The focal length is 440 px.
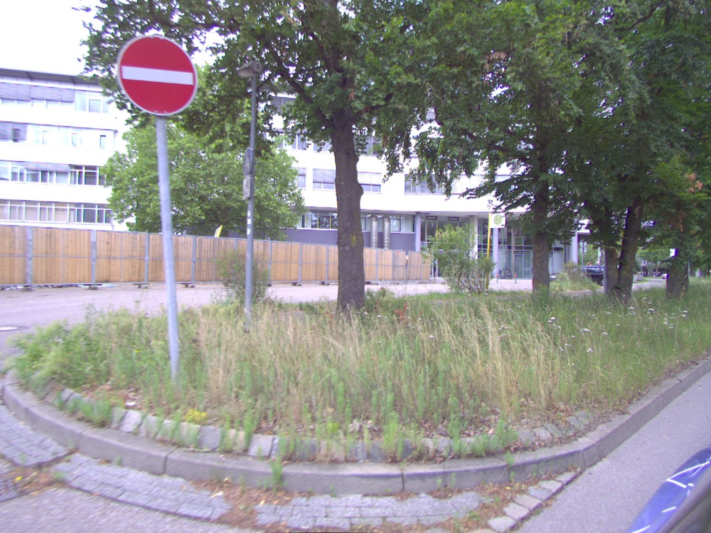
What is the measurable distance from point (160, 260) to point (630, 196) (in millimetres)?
16182

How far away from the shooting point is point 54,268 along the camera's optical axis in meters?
15.1

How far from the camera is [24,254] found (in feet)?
47.2

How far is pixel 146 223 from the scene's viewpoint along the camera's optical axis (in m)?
28.8

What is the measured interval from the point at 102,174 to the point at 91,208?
1729 centimetres

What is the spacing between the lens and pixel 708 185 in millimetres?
9561

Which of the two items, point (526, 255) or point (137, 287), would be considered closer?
point (137, 287)

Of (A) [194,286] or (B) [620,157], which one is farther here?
(A) [194,286]

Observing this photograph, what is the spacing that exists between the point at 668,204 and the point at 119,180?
27.1 m

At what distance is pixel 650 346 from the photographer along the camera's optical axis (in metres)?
6.56

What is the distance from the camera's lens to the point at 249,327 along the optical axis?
19.6 ft

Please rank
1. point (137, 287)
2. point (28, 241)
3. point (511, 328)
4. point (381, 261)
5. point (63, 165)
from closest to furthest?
point (511, 328)
point (28, 241)
point (137, 287)
point (381, 261)
point (63, 165)

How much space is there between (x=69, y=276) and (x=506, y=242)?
4810 cm

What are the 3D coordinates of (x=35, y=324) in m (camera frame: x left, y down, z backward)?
(6.19, 1.08, -8.16)

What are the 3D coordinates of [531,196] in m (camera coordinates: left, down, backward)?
(-4.27, -1.65, -11.06)

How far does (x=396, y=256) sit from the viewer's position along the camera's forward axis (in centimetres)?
2950

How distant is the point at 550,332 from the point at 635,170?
5.81 meters

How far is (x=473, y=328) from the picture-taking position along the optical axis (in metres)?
6.99

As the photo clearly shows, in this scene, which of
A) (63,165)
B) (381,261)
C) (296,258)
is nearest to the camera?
(296,258)

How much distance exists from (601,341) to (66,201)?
45.7m

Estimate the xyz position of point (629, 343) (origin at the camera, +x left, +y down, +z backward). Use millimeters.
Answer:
(-4245, 1155, -7179)

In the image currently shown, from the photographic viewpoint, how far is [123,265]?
661 inches
